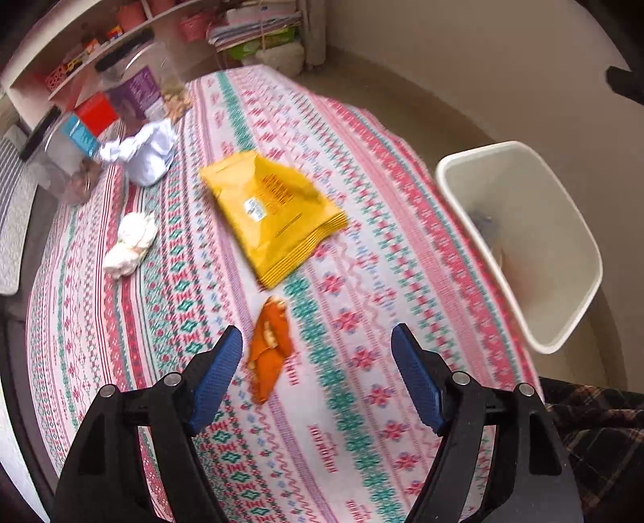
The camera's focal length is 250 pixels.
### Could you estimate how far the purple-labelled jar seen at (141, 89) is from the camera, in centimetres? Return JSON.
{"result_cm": 19.3}

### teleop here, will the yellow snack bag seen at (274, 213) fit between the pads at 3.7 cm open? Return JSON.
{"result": false}

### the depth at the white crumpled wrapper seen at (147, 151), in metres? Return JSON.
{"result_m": 0.212}

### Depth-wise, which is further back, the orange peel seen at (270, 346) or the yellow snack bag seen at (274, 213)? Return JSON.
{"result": "yellow snack bag"}

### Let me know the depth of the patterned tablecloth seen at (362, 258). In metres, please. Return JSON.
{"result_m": 0.186}

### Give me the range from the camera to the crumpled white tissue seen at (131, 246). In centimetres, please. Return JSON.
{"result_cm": 17.8}

